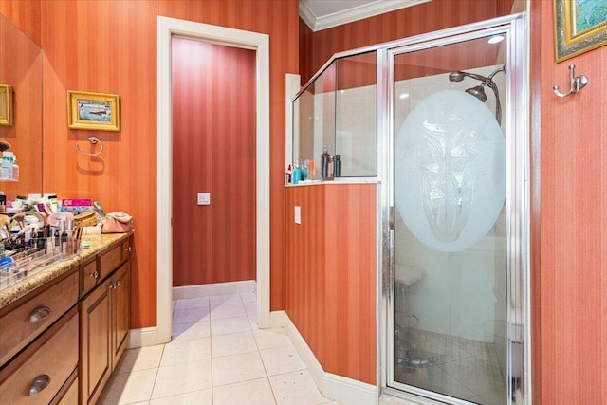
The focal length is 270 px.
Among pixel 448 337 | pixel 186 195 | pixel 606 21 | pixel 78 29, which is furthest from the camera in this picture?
pixel 186 195

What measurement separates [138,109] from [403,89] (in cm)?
197

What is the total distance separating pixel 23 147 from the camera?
1.76 meters

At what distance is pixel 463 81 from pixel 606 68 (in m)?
0.65

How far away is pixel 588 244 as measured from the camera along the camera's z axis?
1.04 meters

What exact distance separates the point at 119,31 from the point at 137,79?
37 cm

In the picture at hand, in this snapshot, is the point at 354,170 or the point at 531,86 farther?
the point at 354,170

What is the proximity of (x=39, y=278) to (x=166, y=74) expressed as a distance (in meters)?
1.82

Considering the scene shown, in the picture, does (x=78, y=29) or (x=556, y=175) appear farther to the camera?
(x=78, y=29)

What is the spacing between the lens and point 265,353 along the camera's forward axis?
2.10m

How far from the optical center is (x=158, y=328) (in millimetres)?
2207

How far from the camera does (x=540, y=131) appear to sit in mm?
1244

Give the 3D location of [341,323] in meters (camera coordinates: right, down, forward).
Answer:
(0.23, 0.72, 1.63)

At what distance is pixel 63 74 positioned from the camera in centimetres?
202

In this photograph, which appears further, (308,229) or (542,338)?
(308,229)

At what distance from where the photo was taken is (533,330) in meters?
1.30

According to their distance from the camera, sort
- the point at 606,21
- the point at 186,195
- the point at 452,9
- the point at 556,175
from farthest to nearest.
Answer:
1. the point at 186,195
2. the point at 452,9
3. the point at 556,175
4. the point at 606,21

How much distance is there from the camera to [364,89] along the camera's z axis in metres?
1.78

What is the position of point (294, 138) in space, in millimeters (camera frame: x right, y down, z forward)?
(-83, -591, 2518)

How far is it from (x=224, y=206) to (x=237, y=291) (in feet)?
3.48

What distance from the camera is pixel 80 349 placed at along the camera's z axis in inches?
49.2

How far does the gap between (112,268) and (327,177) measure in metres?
1.47

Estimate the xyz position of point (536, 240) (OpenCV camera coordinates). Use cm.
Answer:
(107, 17, 126)
